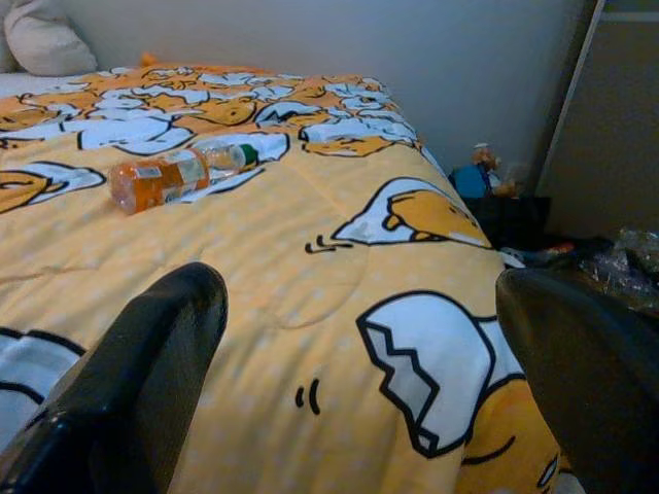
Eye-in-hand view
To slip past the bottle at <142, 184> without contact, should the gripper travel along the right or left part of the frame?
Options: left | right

right

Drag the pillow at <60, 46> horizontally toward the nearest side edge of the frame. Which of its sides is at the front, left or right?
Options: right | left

left

